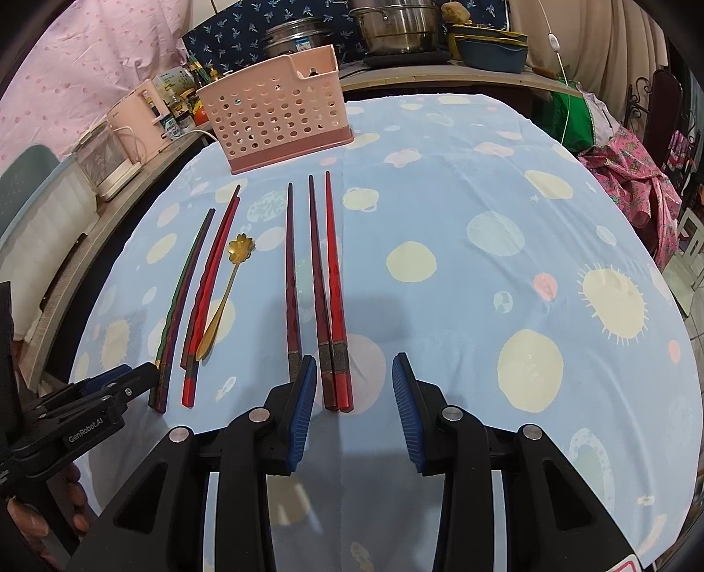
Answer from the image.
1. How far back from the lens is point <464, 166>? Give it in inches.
9.3 inches
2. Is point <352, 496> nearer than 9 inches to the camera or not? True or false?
True
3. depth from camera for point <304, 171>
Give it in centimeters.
28.9 centimeters
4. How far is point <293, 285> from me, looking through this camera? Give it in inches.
7.5 inches
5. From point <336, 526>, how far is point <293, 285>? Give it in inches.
6.1 inches
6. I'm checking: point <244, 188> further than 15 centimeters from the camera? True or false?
True
